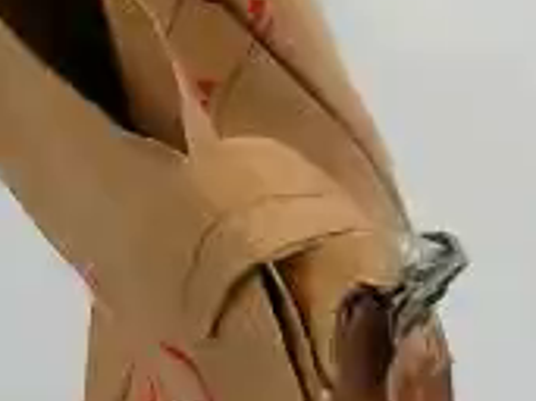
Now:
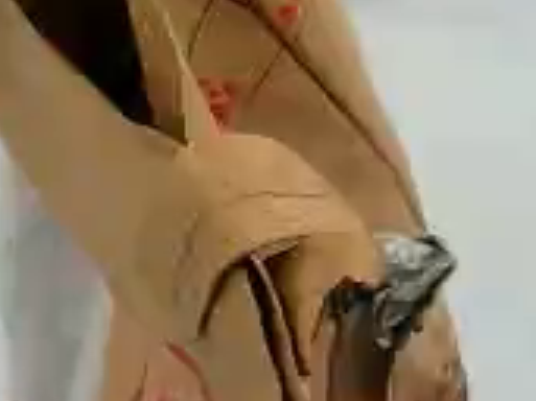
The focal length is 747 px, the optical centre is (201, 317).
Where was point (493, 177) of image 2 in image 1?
[486, 99]
